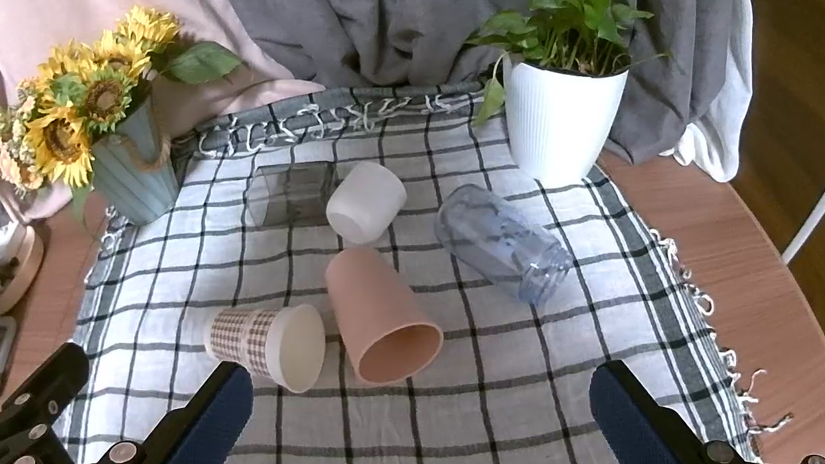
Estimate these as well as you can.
**Which one is more in the foreground, the pink cup at column 381, row 318 or the sunflower vase?**
Closer: the pink cup

**Which is further off, the white plant pot or the checked paper cup at column 267, row 343?**
The white plant pot is farther.

**How wide does the white cup at column 364, row 201 measure? Roughly is fine.**
Somewhere near 64 millimeters.

**Checking: how far is the white cup at column 364, row 201 from my camera right now? Roughly is fine.**
About 401 millimeters.

